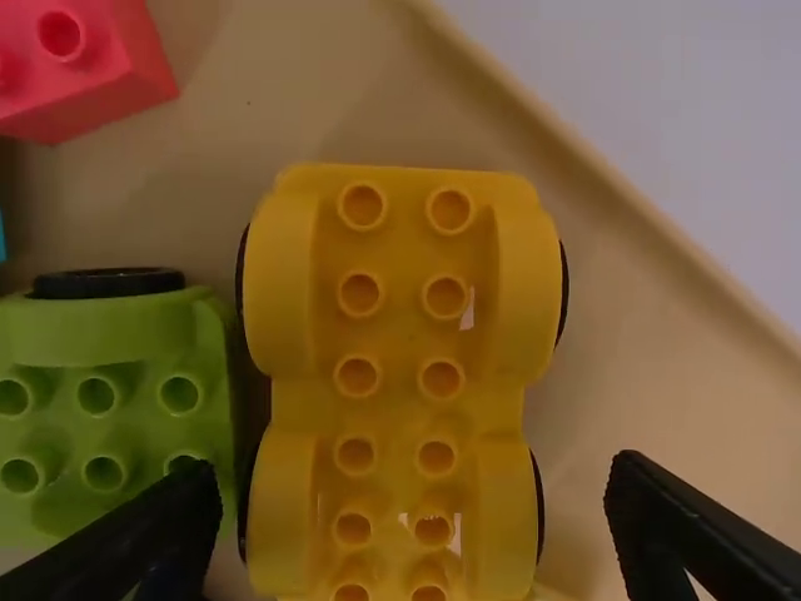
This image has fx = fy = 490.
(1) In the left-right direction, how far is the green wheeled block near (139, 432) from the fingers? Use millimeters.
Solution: left 54 mm
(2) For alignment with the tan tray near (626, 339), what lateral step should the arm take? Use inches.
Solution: right 2.1 in
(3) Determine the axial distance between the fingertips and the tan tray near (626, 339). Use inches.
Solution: 1.4 in
